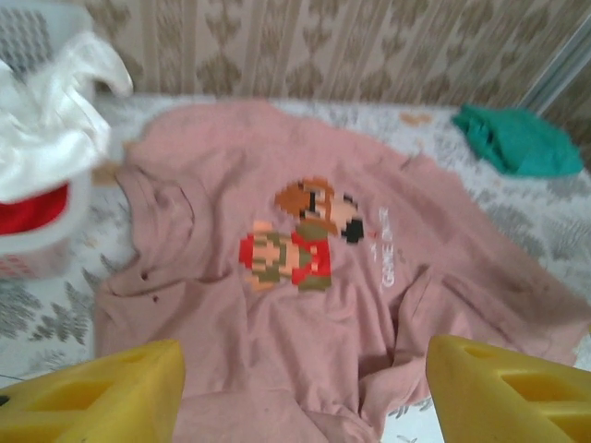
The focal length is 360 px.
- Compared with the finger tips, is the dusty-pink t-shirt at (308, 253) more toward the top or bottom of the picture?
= top
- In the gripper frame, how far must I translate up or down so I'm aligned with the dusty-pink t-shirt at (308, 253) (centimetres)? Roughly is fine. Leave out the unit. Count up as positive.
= -13
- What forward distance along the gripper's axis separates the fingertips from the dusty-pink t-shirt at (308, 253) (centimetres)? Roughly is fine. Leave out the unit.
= 27
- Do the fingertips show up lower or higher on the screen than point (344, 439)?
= higher
